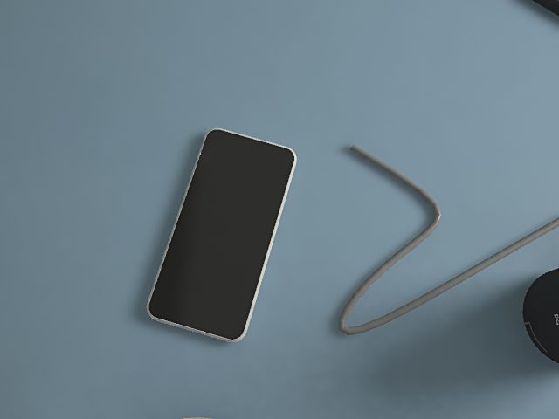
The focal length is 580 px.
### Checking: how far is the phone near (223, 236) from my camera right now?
0.444 m

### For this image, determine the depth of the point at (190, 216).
0.447 m

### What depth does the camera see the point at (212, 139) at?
0.464 m

